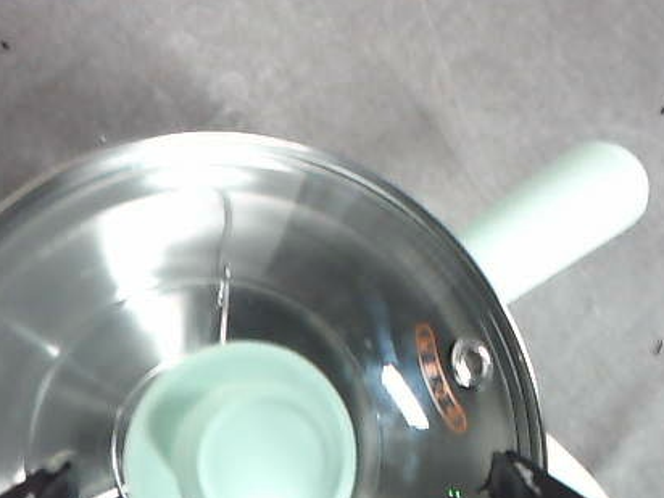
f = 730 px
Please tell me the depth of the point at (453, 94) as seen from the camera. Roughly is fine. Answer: About 37 cm
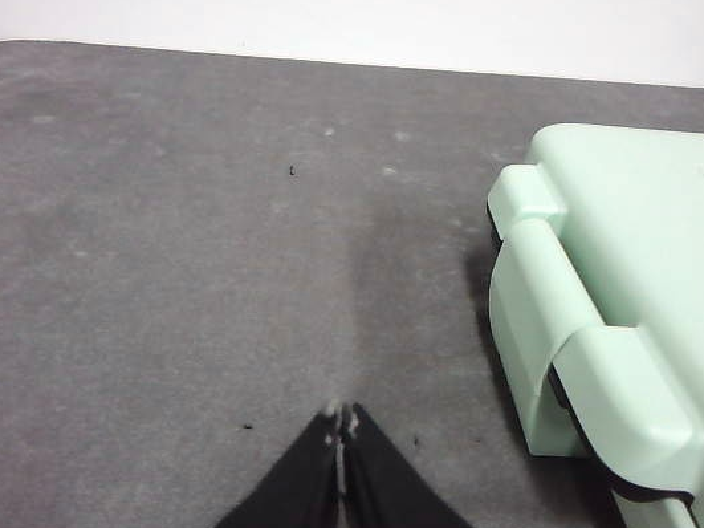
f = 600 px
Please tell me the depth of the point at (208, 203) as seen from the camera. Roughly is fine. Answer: About 40 cm
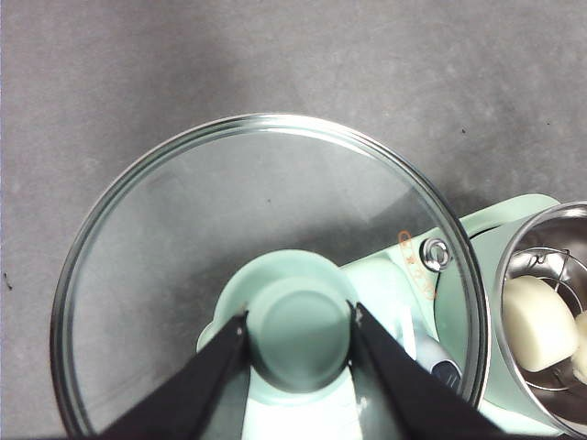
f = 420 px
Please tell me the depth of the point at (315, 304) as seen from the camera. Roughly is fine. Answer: About 11 cm
